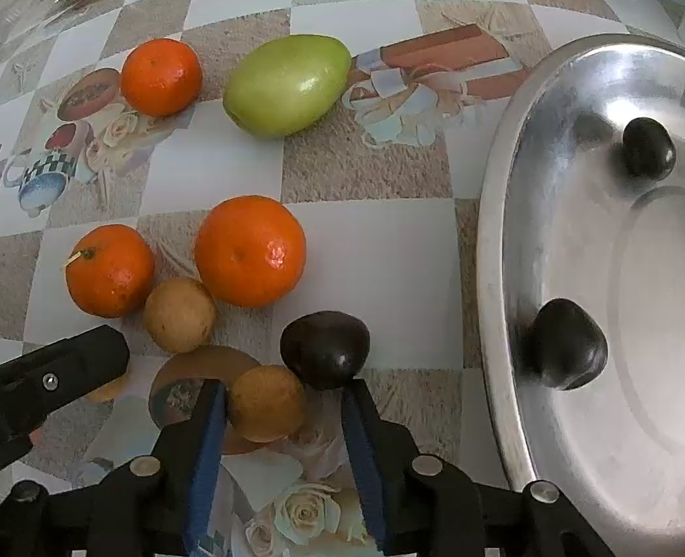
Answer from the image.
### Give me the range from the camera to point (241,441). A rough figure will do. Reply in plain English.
It's roughly 13cm from the lens.

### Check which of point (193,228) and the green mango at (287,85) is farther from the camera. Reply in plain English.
Point (193,228) is the farther one.

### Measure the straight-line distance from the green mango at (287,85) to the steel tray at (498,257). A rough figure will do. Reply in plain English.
Looks like 9cm.

